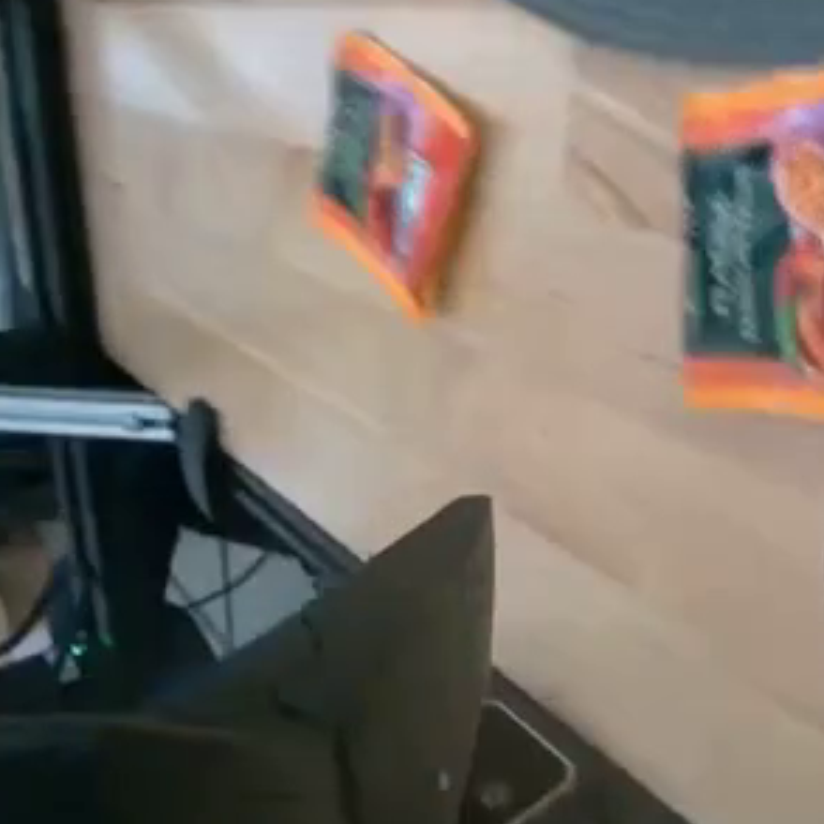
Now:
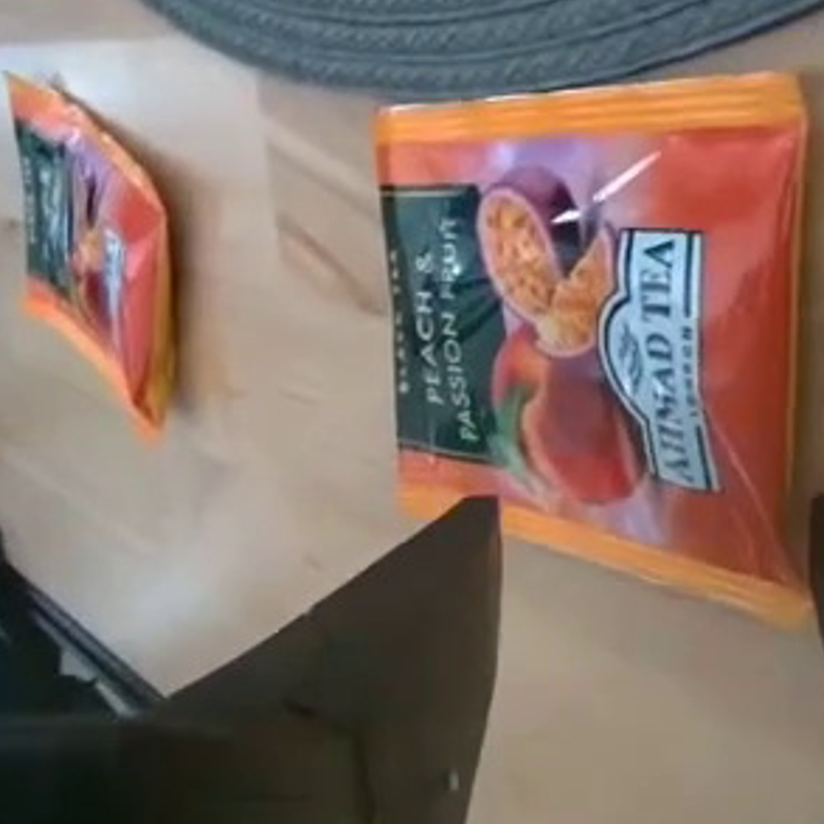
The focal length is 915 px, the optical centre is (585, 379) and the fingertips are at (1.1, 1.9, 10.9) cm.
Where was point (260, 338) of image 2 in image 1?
[530, 247]
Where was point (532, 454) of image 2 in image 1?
[806, 341]
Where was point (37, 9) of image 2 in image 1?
out of view
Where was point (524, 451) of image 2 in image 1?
[799, 340]
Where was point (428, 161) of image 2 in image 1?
[733, 122]
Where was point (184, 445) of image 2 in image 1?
[437, 335]
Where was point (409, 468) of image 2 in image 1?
[691, 366]
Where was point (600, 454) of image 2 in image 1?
out of view
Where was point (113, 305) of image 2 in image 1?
[404, 218]
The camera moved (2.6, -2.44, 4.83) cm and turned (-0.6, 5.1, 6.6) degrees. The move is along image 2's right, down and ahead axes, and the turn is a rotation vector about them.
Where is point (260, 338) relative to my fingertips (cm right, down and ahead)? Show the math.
Same point in image 1: (530, 247)
Lens distortion: small
Without the rotation = (530, 247) rotated by (0.6, -5.1, -6.6) degrees = (432, 248)
Disparity in x = 432 − 260 = 172 px
Pixels from centre = 432 − 585 = -153 px
Depth = (focal length × move right − pixels from centre × move ahead) ÷ disparity = (915 × 2.6 − (-153) × 4.83) ÷ 172 = (2379 − (-738.99)) ÷ 172 = 3117.99 ÷ 172 = 18.1 cm
Right of the camera = (x − centre x) × depth ÷ focal length = (260 − 585) × 18.1 ÷ 915 = -6.4 cm
Down from the camera = (y − centre y) × depth ÷ focal length = (338 − 379) × 18.1 ÷ 915 = -0.8 cm
Offset = (right, down, depth) − fingertips = (-6.4, -0.8, 18.1) − (1.1, 1.9, 10.9) = (-7.5, -2.7, 7.2) cm
If I closed now, would that point be between the fingertips? no
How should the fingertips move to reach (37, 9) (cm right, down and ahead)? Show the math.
Same point in image 1: out of view, so can't triangulate
Depth ≈ 19.7 cm
Right of the camera ≈ -11.9 cm
Down from the camera ≈ -8.1 cm
Offset = (right, down, depth) − fingertips = (-11.9, -8.1, 19.7) − (1.1, 1.9, 10.9) = (-13.0, -10.0, 8.8) cm
If I closed now, would that point be between the fingertips? no
